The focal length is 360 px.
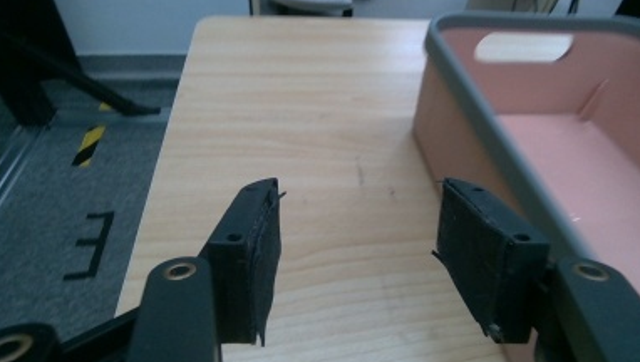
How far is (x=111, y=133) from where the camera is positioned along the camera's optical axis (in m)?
1.149

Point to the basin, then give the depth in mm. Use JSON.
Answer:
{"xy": [553, 111], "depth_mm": 334}

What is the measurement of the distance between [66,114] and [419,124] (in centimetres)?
130.2

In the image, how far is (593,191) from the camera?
27.3cm

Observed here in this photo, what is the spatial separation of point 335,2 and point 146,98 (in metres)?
1.022

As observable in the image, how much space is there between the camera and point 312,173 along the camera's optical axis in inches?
10.70

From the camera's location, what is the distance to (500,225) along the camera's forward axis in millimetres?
75

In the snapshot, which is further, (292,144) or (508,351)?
(292,144)

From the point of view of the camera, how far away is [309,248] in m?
0.226

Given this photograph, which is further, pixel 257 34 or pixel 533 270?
pixel 257 34

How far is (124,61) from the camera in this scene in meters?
1.335

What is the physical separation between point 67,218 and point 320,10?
1.418m

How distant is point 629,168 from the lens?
0.293m

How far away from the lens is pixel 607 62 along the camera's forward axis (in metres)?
0.301

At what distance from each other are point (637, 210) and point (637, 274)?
0.062 m

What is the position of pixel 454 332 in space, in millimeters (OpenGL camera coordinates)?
(73, -82, -195)

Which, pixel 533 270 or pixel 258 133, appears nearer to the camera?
pixel 533 270

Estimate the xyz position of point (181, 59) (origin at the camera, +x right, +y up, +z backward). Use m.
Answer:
(-0.518, 0.455, -1.367)
